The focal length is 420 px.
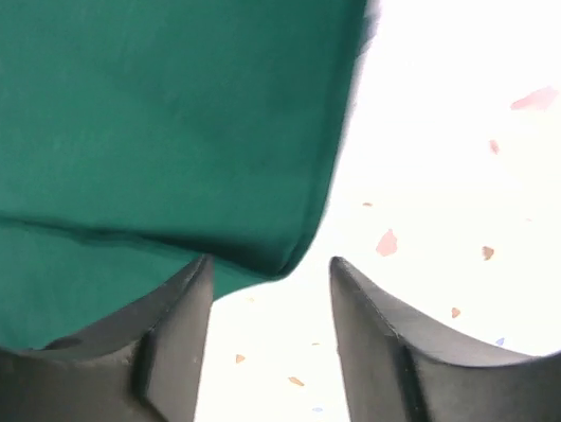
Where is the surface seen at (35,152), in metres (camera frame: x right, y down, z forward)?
(-0.119, -0.029, 0.199)

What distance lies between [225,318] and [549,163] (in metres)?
0.197

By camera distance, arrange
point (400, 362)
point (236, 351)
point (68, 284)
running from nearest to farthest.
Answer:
point (400, 362) → point (68, 284) → point (236, 351)

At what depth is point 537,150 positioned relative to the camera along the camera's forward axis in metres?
0.170

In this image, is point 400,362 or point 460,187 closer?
point 400,362

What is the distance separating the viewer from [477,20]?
143 mm

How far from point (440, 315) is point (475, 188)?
3.61 inches

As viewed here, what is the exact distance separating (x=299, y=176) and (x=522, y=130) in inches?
3.64

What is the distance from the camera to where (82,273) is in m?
0.251

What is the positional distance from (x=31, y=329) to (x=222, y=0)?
26.8cm

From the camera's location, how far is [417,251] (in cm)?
21.3

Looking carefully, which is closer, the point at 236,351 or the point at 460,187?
the point at 460,187

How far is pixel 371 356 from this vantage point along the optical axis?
88 millimetres

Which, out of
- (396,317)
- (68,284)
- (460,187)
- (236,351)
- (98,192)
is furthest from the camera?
(236,351)

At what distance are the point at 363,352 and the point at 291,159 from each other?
0.106 metres

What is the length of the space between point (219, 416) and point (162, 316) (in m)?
0.317

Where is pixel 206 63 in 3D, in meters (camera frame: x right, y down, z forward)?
(-0.029, -0.057, 0.162)

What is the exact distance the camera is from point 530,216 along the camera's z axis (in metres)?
0.192

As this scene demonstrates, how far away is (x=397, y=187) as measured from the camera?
190mm

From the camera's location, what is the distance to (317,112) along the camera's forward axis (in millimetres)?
169

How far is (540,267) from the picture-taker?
0.211m

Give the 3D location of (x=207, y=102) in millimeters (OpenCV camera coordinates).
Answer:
(-30, -45, 172)

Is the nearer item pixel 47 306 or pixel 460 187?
pixel 460 187
